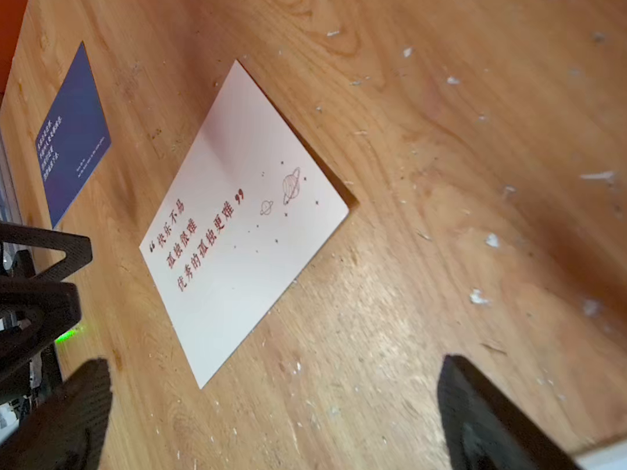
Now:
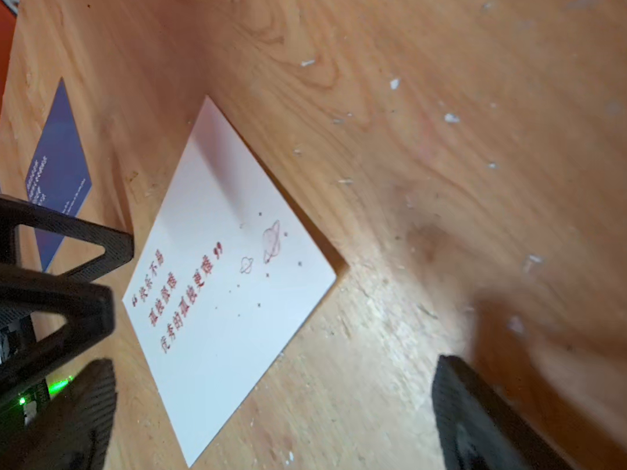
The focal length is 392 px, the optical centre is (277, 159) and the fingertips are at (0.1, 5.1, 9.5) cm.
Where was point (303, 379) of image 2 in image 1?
[313, 300]
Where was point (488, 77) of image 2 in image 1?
[483, 48]
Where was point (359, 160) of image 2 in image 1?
[373, 116]
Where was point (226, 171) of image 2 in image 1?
[249, 127]
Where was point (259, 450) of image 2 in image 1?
[269, 365]
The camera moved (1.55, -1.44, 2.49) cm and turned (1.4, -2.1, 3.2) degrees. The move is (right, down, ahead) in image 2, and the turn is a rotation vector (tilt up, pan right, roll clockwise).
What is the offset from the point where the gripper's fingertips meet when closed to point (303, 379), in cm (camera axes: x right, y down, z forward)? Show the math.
Same point in image 1: (313, 300)
Lens distortion: small
Corrected for the turn = (313, 300) rotated by (-1.4, 2.1, -3.2) degrees = (336, 309)
Parallax in y = 309 - 379 = -70 px
Pixels from centre = 309 - 159 = 150 px
Depth = (focal length · move down - pixels from centre · move ahead) / parallax = (392 · (-1.44) - 150 · 2.49) / (-70) = (-564.48 - 373.5) / (-70) = -937.98 / (-70) = 13.4 cm
Right of the camera ≈ 0.9 cm
Down from the camera ≈ 7.0 cm
Offset = (right, down, depth) - fingertips = (0.9, 7.0, 13.4) - (0.1, 5.1, 9.5) = (0.8, 1.9, 3.9) cm
Between the fingers? no
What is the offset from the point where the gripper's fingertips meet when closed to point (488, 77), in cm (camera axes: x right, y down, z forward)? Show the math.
Same point in image 1: (483, 48)
Lens distortion: small, but non-square pixels can throw off triangulation
Estimated depth ≈ 9.7 cm
Right of the camera = (x - centre x) · depth / focal length = (488 - 277) · 9.7 / 392 = 5.2 cm
Down from the camera = (y - centre y) · depth / focal length = (77 - 159) · 9.7 / 392 = -2.0 cm
Offset = (right, down, depth) - fingertips = (5.2, -2.0, 9.7) - (0.1, 5.1, 9.5) = (5.1, -7.1, 0.2) cm
Between the fingers? no
